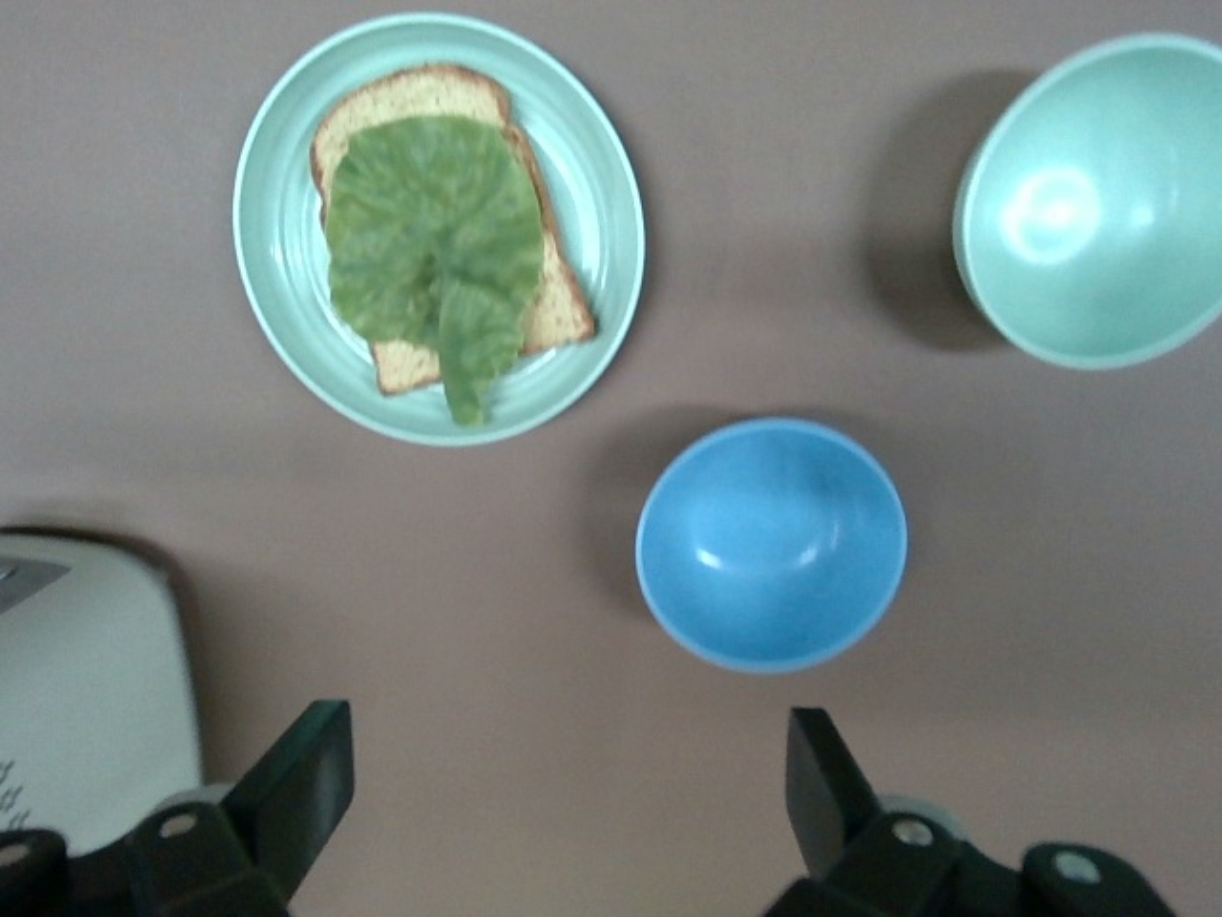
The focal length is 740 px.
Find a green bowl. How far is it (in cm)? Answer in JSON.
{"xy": [1089, 209], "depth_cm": 35.9}
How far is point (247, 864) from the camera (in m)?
0.09
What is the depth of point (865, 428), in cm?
40.8
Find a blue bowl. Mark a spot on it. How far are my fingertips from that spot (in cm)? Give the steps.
Where the fingertips would meet: pixel (570, 746), depth ≈ 16.4 cm
Blue bowl: pixel (770, 533), depth ≈ 41.1 cm
Forward = object depth − fingertip depth = 41.1 − 16.4 = 24.7 cm
Right of the fingertips ≈ 9.5 cm
Down from the fingertips ≈ -2.5 cm
Total distance = √(forward² + right² + down²) = √(24.7² + 9.5² + (-2.5)²) = 26.6 cm
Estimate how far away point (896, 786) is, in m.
0.48
